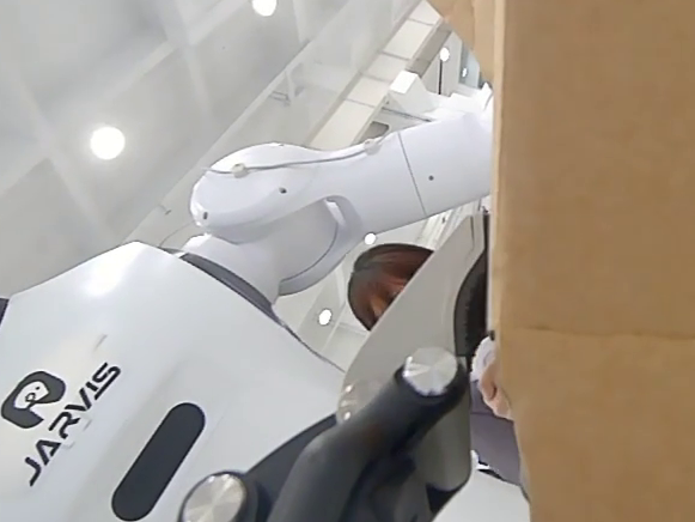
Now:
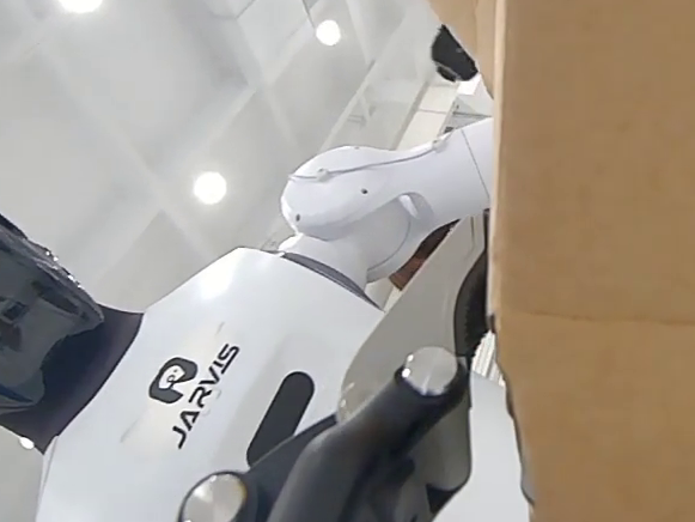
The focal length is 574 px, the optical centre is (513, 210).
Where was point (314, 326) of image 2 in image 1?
[211, 349]
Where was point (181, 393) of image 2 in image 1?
[40, 417]
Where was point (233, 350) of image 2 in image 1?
[113, 371]
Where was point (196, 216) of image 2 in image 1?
[86, 171]
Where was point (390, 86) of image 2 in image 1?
[321, 70]
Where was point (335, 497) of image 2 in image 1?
on the gripper
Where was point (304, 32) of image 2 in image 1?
out of view
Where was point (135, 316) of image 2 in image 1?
out of view
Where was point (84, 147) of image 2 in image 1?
out of view
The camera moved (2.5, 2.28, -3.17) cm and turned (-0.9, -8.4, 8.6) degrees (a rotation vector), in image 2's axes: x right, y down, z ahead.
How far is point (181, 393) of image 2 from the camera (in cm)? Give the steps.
Match in image 1: (40, 417)
Lens distortion: too large to triangulate
Depth by eye ~ 37.9 cm
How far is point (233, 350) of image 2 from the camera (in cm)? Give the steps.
Match in image 1: (113, 371)
Lens distortion: too large to triangulate
Depth by eye ~ 39.9 cm
